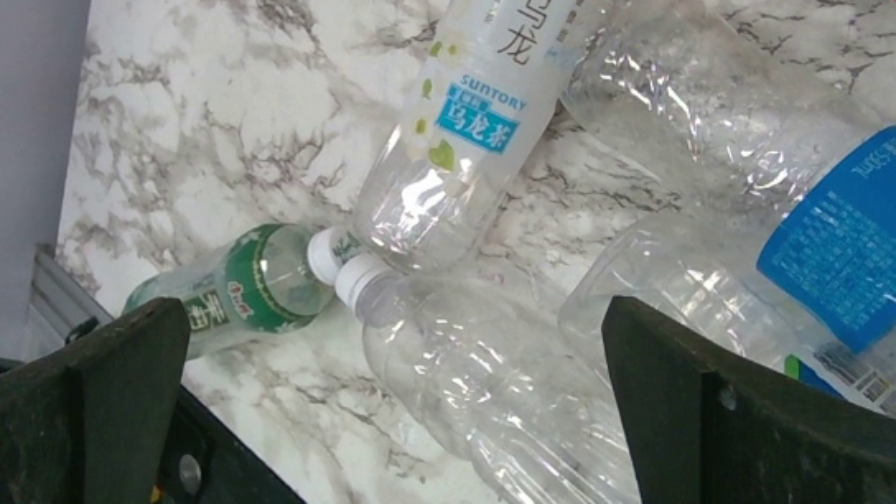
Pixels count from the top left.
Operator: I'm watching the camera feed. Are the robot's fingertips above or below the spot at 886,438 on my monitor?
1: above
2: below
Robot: 1
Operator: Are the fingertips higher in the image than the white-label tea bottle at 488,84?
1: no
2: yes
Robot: 1
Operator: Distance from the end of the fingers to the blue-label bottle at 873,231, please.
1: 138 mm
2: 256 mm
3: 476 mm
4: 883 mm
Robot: 1
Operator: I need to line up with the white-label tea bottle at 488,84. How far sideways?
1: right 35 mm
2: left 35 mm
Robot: 1
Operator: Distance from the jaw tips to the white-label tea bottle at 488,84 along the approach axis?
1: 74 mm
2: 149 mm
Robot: 2
